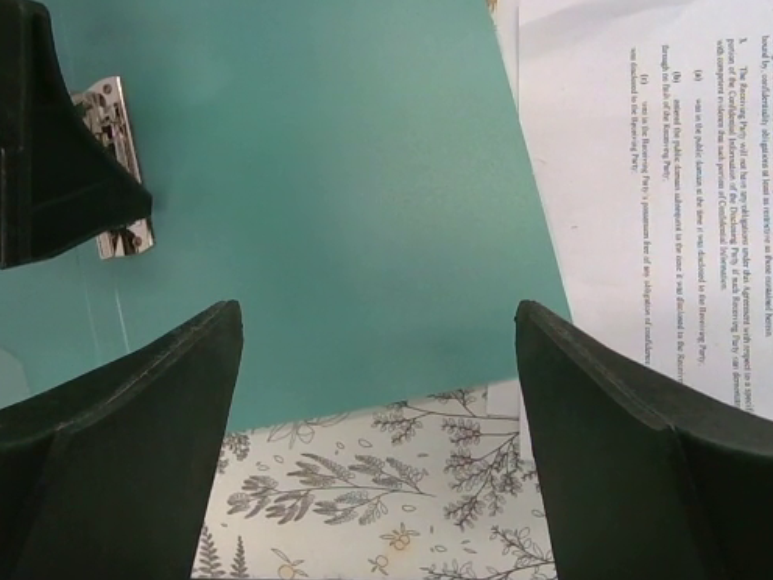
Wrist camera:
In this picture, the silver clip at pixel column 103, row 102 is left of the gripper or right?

For alignment with the silver clip at pixel column 103, row 102, the direction of travel is left.

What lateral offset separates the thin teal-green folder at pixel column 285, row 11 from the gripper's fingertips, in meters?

The lateral move that lines the hand up with the thin teal-green folder at pixel column 285, row 11 is 0.050 meters to the left.

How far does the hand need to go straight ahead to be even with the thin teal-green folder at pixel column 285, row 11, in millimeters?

Along the gripper's pointing direction, the thin teal-green folder at pixel column 285, row 11 lies ahead of the fingertips by 212 millimeters.

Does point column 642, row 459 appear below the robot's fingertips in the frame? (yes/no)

Yes.

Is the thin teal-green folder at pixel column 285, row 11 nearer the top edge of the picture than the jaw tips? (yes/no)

Yes.

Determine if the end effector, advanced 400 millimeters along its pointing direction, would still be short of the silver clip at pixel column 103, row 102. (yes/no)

No

